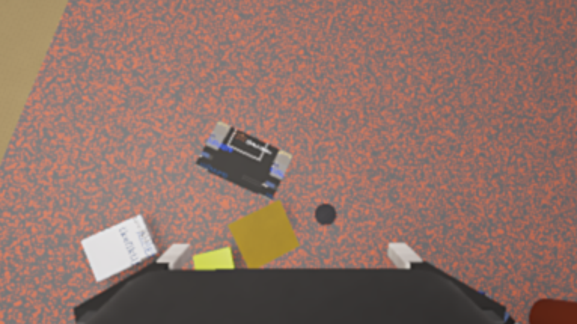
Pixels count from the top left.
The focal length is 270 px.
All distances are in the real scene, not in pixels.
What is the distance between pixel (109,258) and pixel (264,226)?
13.8cm.
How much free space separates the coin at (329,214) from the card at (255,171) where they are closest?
4.5cm.
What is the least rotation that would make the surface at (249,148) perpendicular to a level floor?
90 deg.
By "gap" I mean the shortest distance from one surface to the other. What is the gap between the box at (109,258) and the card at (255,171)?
6.7cm.
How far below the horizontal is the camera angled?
73 deg.
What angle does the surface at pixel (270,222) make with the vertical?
71 deg.
